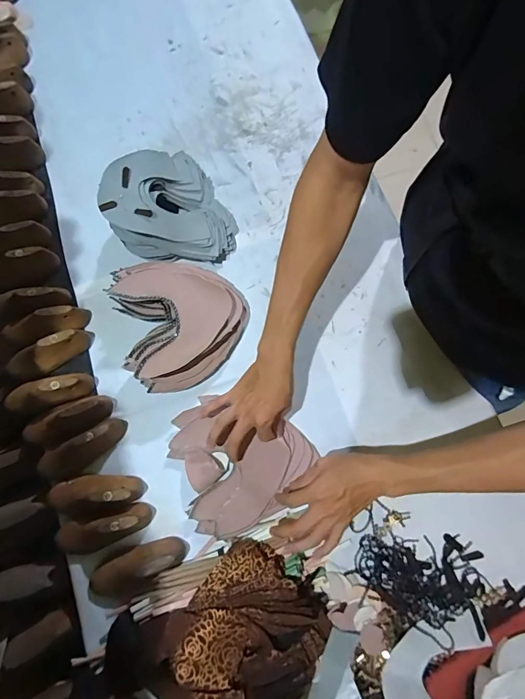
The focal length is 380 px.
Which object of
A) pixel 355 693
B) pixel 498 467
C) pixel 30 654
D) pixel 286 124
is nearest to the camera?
pixel 498 467

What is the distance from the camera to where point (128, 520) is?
53.0 centimetres

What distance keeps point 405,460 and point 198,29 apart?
3.001 feet

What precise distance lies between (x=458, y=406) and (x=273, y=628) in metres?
0.407

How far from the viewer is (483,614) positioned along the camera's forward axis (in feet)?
1.752

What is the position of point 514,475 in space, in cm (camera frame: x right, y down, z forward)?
(25.0, 12.6, 37.8)

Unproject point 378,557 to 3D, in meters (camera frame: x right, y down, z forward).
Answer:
(0.169, 0.302, 0.551)

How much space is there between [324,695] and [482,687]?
0.212 meters

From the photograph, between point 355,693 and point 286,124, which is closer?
point 355,693

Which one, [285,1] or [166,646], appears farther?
[285,1]

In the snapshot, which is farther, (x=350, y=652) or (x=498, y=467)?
(x=350, y=652)

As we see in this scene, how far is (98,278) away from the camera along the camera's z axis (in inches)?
26.35

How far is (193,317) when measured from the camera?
576 millimetres

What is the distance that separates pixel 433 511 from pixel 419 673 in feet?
0.663

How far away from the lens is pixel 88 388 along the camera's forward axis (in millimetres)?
600

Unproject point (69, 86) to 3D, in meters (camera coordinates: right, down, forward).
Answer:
(-0.398, -0.543, 0.784)

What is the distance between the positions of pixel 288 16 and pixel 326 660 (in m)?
1.142

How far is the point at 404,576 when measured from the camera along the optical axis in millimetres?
544

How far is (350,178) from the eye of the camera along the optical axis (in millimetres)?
393

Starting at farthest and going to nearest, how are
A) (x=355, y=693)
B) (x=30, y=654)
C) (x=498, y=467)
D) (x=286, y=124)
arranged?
(x=286, y=124) > (x=30, y=654) > (x=355, y=693) > (x=498, y=467)

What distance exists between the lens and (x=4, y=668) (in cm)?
55.2

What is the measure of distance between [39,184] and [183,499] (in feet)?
1.997

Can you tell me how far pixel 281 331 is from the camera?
0.489 meters
